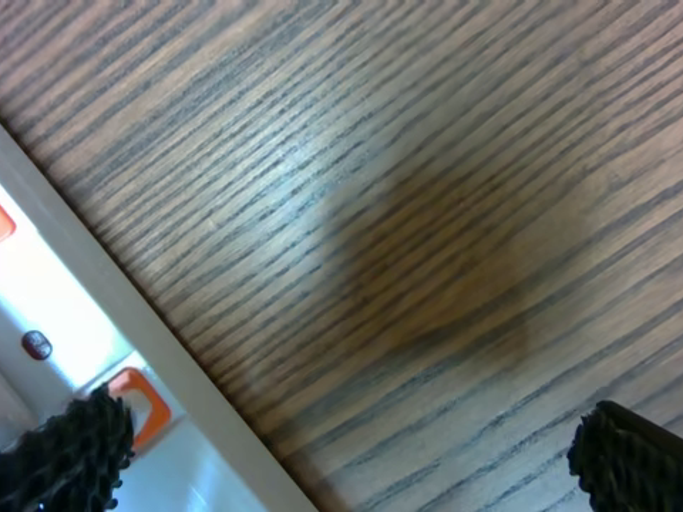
As far as I can tell, the point at (517, 249) is 12 centimeters from the camera.
The camera is separated from the point at (177, 41) by 12 centimeters.
The distance of the point at (517, 249) from the point at (303, 334) is about 6 centimeters.
The distance between the lens and the point at (522, 357) is 12 centimeters.
Going straight from the point at (226, 286) to the point at (209, 212) covers 2 centimeters.
The camera's distance to the point at (209, 212) comes out to 12 centimeters.
The real-world distance between the point at (177, 41) and the point at (522, 357) is approximately 12 centimeters.
As far as I can tell, the point at (303, 334) is 12 centimeters from the camera.
